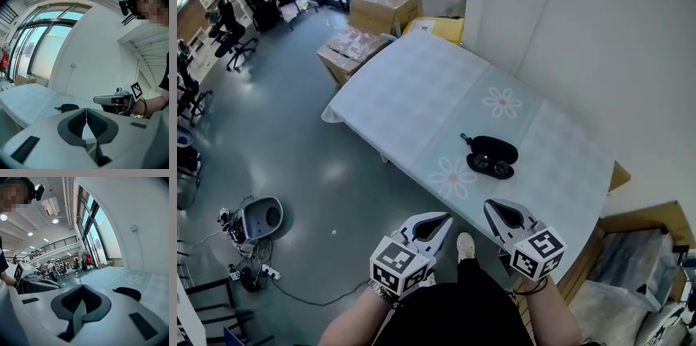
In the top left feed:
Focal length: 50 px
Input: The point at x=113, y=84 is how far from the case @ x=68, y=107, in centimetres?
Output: approx 113.4 centimetres
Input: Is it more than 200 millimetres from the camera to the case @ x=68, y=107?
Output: Yes
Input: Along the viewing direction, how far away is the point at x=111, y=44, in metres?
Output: It's roughly 0.961 metres from the lens.
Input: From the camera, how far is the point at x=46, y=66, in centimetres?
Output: 114.0 centimetres or so.
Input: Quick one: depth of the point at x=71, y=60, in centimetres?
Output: Approximately 91.4 centimetres.
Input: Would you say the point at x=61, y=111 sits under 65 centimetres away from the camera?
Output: Yes
